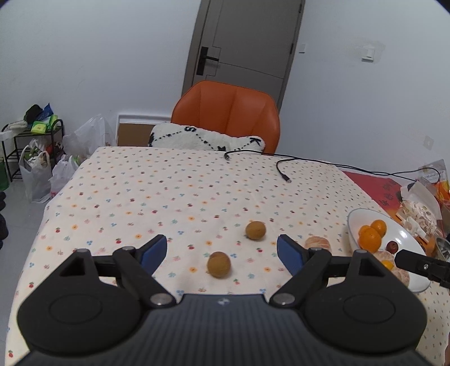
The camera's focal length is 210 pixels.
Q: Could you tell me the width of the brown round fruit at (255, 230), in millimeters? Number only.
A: 27
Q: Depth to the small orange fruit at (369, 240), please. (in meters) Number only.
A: 0.265
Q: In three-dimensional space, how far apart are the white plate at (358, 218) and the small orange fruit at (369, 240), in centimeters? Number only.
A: 6.6
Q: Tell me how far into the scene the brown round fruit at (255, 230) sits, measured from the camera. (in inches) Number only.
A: 10.6
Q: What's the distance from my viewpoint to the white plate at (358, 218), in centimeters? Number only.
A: 32.3
